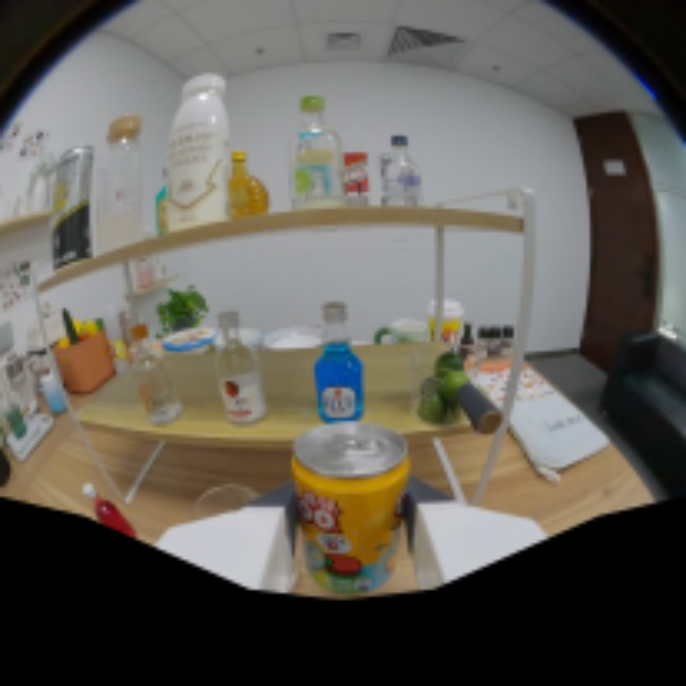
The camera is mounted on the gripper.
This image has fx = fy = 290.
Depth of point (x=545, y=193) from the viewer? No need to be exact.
approx. 1735 millimetres
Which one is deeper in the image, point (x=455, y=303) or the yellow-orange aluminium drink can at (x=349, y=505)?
point (x=455, y=303)
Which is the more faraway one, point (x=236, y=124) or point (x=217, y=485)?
point (x=236, y=124)
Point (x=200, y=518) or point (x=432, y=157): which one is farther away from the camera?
point (x=432, y=157)
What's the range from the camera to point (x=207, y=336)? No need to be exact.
approx. 641 millimetres
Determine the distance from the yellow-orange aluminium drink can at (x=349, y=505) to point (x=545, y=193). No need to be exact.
approx. 2712 millimetres
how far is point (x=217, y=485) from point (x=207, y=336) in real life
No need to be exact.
approx. 392 millimetres
